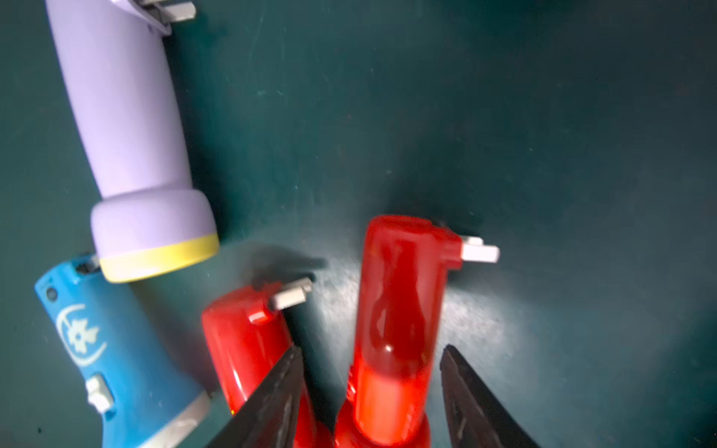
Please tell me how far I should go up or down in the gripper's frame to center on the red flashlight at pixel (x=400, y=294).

up: 23 millimeters

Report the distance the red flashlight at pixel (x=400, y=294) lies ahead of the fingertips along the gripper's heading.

9 millimeters

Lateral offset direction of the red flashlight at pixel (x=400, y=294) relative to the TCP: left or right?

right

